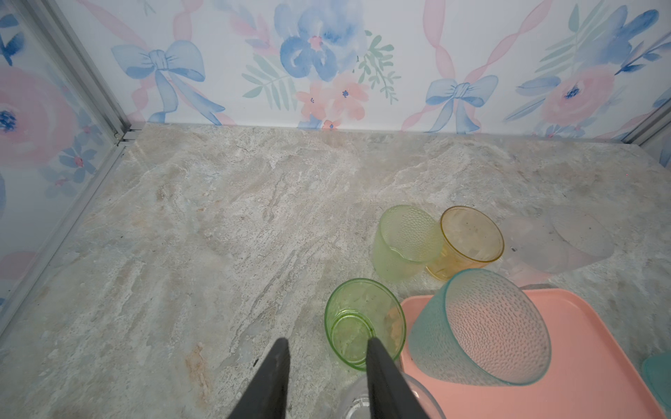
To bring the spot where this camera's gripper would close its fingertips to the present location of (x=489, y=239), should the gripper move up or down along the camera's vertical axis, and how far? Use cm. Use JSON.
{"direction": "up", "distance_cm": 2.3}

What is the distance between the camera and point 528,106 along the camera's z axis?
0.52 m

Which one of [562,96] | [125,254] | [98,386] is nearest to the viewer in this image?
[98,386]

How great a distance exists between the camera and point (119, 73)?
0.42 metres

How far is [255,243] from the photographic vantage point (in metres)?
0.33

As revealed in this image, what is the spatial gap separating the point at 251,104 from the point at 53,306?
0.40 metres

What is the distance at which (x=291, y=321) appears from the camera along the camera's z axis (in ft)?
0.92

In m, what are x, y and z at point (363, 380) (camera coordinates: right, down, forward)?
(0.036, 0.164, 0.249)

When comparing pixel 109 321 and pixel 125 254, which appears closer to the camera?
pixel 109 321

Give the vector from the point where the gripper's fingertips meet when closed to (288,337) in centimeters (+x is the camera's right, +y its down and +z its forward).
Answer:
(-4.7, 8.1, 17.5)

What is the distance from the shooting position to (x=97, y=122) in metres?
0.44

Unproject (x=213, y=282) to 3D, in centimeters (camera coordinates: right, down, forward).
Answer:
(-14.8, 8.1, 29.7)

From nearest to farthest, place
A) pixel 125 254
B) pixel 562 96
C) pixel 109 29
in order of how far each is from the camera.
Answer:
pixel 125 254 → pixel 109 29 → pixel 562 96

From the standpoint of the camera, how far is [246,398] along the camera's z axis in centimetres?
6.4

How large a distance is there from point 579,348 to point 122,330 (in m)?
0.54

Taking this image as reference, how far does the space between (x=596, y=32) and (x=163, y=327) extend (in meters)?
0.81

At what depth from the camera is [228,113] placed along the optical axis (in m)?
0.49

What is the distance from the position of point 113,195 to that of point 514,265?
0.61 meters

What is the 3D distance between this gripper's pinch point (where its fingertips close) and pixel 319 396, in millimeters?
191

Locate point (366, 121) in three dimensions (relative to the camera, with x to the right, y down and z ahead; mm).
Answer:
(81, -193, 523)

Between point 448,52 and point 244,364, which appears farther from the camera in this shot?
point 448,52

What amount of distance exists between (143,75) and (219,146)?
6.87 inches

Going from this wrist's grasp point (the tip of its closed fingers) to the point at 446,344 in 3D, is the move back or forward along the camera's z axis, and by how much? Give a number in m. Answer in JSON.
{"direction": "forward", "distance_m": 0.086}

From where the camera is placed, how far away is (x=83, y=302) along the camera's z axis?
272 mm

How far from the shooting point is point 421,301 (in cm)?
29.5

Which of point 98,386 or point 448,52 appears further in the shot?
point 448,52

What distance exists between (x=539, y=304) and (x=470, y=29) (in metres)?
0.42
